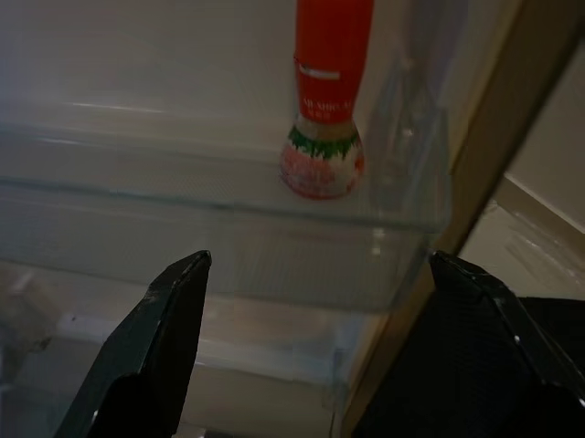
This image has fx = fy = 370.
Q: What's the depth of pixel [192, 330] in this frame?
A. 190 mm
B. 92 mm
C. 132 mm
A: B.
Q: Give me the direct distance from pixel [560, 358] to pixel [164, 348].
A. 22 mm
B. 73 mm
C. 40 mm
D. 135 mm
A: B.
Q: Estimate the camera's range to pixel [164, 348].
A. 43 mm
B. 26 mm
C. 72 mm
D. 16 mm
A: C.
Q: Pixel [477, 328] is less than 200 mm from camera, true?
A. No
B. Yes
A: B.
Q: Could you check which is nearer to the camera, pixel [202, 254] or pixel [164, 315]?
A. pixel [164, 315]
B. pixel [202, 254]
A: A.
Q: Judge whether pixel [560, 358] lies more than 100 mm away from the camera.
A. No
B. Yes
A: A.
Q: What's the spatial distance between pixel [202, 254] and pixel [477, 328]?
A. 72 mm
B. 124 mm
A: A.
